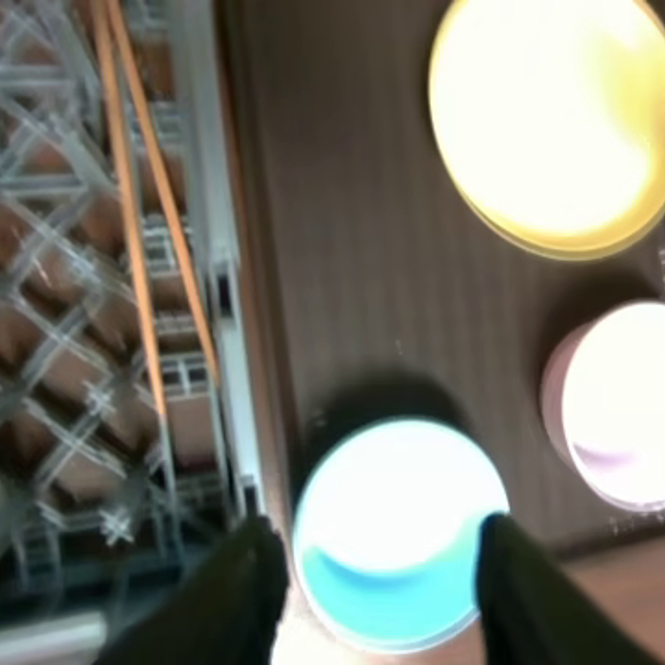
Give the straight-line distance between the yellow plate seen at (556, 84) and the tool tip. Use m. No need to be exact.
0.37
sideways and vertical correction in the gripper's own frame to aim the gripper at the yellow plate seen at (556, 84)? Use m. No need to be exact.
right 0.12 and up 0.05
